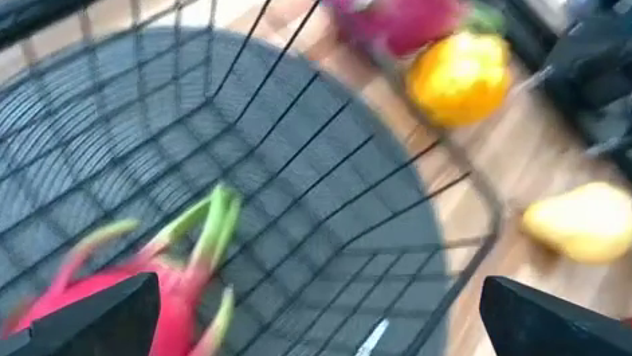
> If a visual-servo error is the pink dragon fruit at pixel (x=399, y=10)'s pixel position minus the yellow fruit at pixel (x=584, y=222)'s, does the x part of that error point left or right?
Left
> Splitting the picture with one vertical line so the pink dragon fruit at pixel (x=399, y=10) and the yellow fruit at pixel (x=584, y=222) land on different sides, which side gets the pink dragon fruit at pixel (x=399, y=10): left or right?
Left
